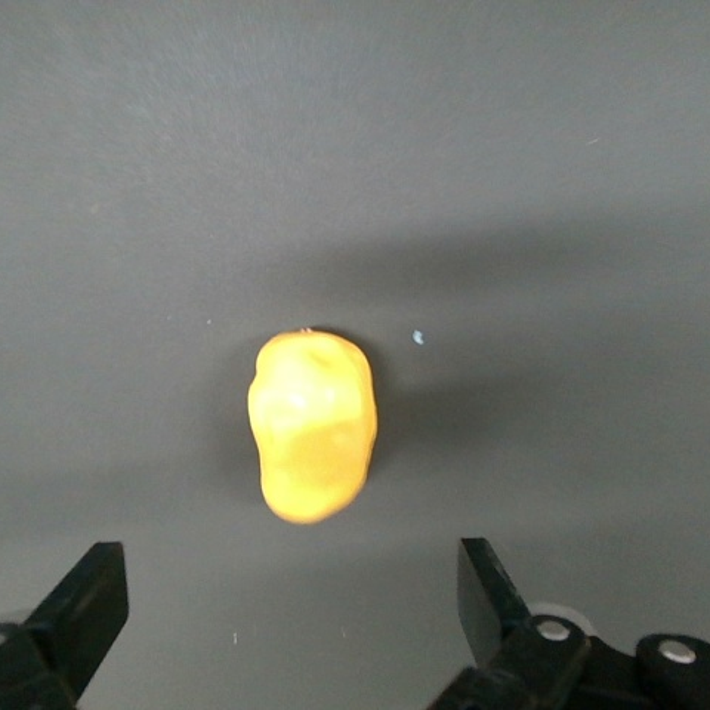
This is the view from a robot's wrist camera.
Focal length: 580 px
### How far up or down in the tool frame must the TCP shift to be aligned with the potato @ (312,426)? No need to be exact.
3 cm up

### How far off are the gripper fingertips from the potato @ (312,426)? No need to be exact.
approximately 9 cm

